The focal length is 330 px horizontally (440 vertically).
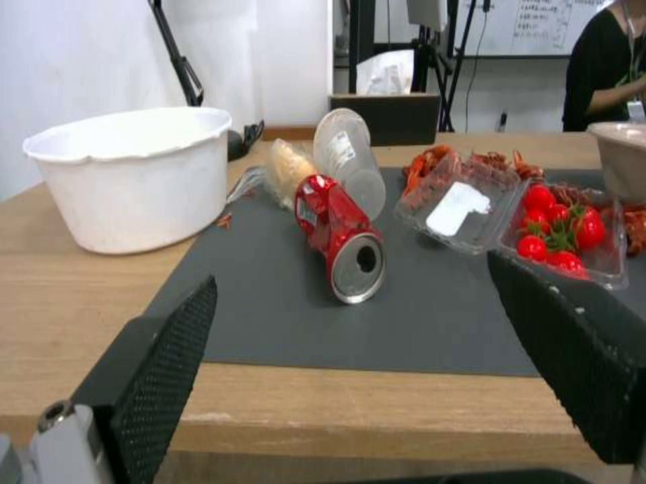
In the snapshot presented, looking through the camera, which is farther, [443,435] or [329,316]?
[329,316]

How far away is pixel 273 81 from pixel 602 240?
0.625 meters

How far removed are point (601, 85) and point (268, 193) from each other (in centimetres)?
185.9

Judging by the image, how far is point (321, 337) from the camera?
0.263m

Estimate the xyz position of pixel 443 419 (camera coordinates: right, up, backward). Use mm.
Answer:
(76, -82, -203)

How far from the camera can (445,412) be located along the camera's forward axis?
207 millimetres

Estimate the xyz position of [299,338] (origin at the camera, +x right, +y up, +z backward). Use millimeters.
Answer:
(-18, -56, -262)

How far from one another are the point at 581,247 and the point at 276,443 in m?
0.339

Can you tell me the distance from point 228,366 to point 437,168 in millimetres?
345

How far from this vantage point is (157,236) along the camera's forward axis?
14.63 inches

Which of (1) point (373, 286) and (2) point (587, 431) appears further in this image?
(1) point (373, 286)

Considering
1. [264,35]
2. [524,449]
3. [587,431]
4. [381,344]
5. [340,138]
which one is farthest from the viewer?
[264,35]

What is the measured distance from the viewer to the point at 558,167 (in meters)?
0.570

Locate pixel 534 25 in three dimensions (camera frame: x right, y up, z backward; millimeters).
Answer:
(1514, 1169, -2297)

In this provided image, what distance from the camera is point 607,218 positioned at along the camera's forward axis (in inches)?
14.54

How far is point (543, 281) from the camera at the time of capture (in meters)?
0.090

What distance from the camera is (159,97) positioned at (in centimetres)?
78.5

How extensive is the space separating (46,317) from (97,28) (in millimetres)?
663

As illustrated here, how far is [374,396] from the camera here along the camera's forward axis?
0.219 m

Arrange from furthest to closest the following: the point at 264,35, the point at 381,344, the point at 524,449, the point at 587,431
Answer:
1. the point at 264,35
2. the point at 381,344
3. the point at 524,449
4. the point at 587,431

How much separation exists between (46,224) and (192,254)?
0.798 ft

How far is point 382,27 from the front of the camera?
2570 mm

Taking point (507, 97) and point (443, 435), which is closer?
point (443, 435)
